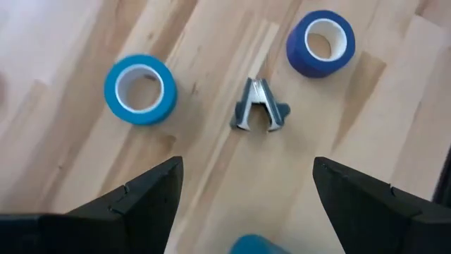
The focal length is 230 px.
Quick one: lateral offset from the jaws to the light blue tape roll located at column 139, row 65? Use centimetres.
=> 8.8 cm left
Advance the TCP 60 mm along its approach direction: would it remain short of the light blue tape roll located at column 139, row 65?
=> yes
